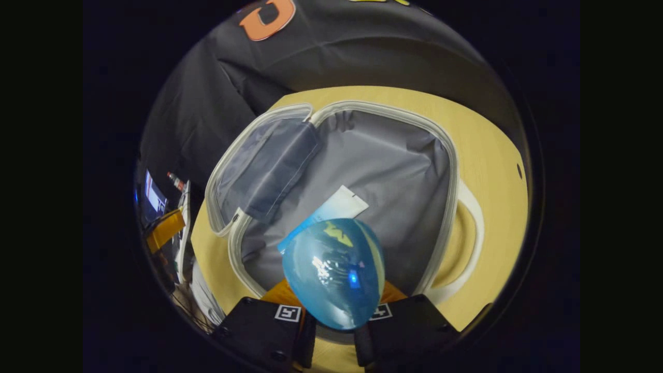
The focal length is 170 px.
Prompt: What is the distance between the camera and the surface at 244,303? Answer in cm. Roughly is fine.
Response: I'd estimate 6 centimetres.

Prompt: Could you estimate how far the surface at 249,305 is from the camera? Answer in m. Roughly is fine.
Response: 0.06 metres from the camera.

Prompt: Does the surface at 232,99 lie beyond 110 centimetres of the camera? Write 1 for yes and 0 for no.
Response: 0

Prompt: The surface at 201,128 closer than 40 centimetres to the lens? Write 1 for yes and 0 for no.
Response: 0

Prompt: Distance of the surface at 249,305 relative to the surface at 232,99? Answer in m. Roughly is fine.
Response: Around 0.77 metres, point to point.

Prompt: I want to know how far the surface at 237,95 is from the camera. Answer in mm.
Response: Somewhere near 477 millimetres.

